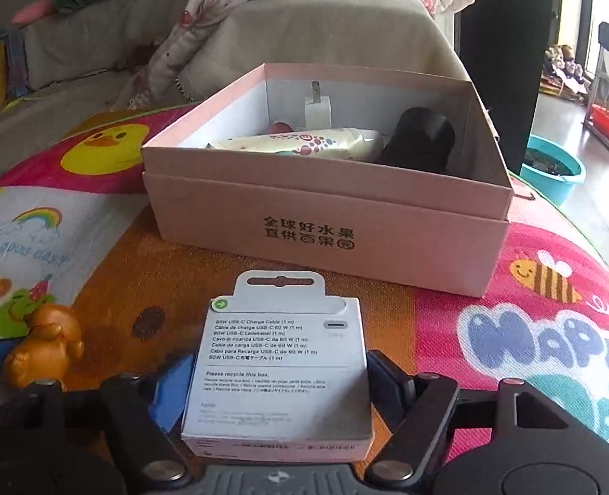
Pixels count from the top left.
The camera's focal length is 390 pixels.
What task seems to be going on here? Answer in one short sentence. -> The gripper seems to be picking up or handling the small white cable box.
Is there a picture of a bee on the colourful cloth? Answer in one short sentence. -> Yes, there is a bee on the cloth.
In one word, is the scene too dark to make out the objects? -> No
how far is it the beige sofa near (x=76, y=44) to the spot at (x=25, y=112)
Report lengths in mm. Tell me briefly. -> ~402 mm
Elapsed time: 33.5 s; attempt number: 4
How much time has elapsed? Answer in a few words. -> 33.5 seconds
